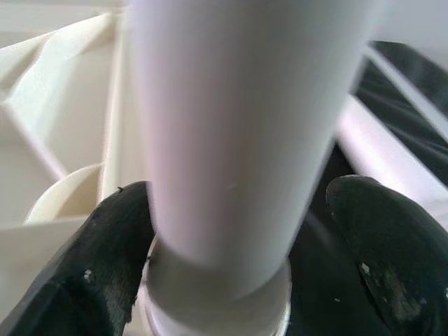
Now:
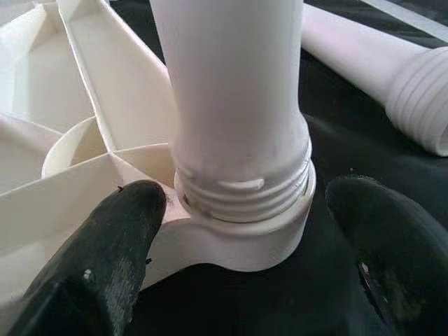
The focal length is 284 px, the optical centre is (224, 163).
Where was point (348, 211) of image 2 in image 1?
on the gripper
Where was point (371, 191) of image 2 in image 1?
on the gripper
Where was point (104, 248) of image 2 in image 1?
on the gripper
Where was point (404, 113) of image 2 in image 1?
hidden
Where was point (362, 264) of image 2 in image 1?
on the gripper
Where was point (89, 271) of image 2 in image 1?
on the gripper
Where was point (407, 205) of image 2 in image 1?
on the gripper
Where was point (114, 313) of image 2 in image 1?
on the gripper
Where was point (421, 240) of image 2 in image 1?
on the gripper
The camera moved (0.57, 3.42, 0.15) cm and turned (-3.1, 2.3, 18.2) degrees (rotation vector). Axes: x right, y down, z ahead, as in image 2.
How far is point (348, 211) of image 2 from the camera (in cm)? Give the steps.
Same point in image 1: it moves with the camera, so can't triangulate
Depth ~ 8.5 cm
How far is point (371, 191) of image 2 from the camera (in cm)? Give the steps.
Same point in image 1: it moves with the camera, so can't triangulate
Depth ~ 8.1 cm
